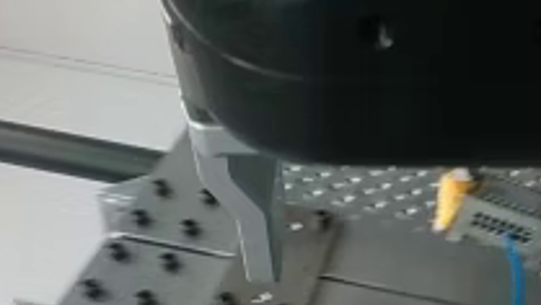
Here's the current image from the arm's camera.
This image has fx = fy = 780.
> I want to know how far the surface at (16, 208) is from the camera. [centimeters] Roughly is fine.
159 centimeters.
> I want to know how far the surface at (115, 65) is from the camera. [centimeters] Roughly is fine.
195 centimeters.
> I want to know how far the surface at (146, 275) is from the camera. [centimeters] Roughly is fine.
43 centimeters.
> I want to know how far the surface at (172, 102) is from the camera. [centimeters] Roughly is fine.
189 centimeters.
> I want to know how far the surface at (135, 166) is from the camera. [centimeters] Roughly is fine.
57 centimeters.
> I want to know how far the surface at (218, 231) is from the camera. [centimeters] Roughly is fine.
46 centimeters.
